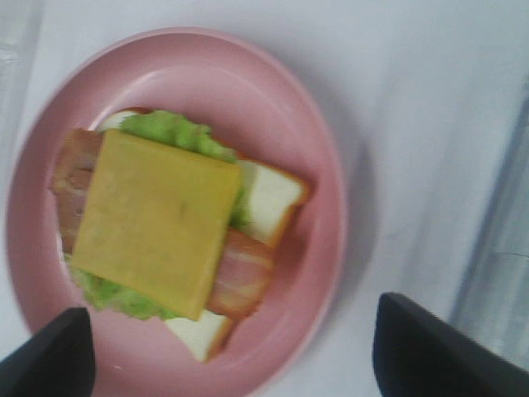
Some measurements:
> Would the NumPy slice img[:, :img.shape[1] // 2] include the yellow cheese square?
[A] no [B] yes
B
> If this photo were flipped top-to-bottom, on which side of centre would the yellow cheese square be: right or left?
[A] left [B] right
A
